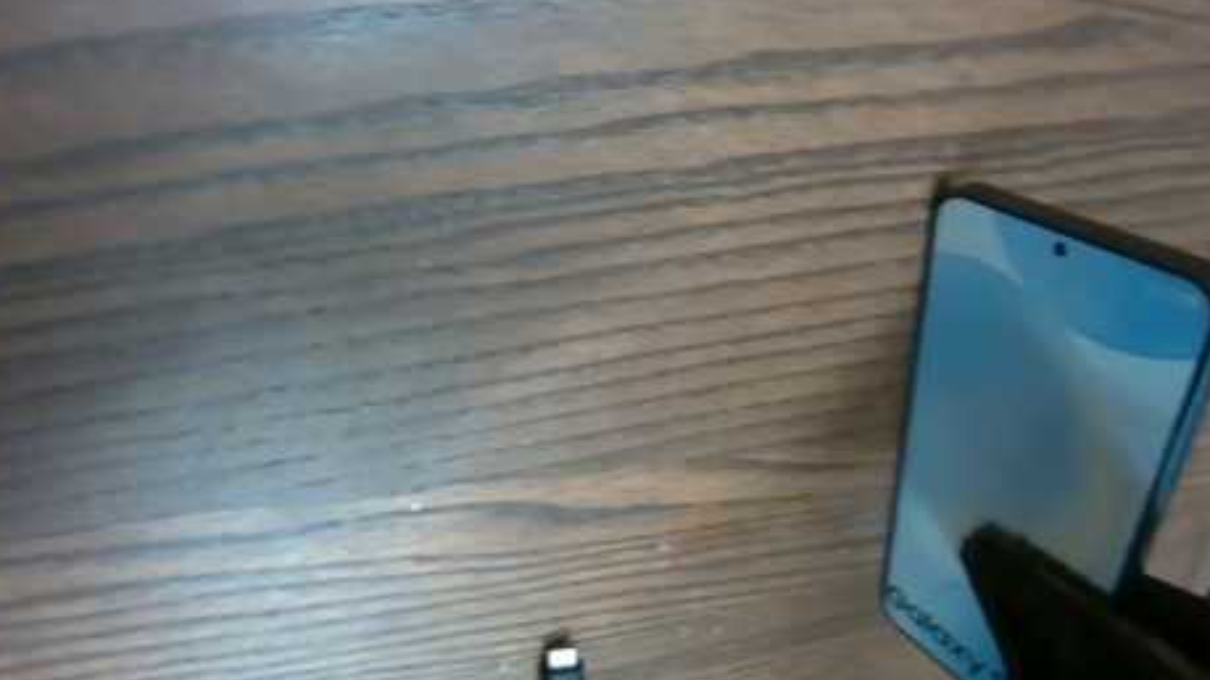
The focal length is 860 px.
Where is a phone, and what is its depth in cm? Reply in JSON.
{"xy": [1079, 317], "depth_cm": 19.9}
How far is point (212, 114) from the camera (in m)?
0.14
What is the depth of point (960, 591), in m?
0.27
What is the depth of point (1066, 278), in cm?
19.8
